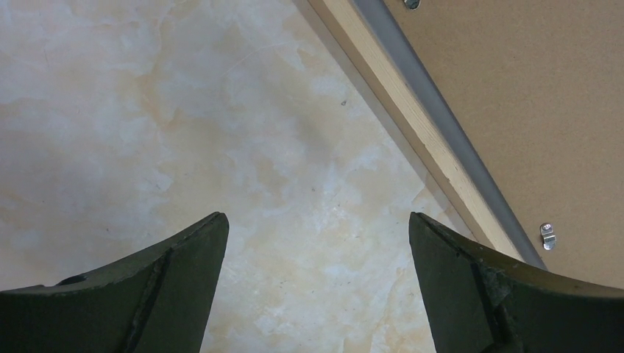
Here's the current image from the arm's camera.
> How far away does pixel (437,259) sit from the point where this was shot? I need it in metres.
0.113
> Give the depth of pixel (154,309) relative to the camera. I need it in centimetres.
8.2
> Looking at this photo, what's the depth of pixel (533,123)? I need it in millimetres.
232
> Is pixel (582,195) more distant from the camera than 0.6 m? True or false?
false
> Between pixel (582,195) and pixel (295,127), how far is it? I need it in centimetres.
23.1
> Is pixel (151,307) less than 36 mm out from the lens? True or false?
false
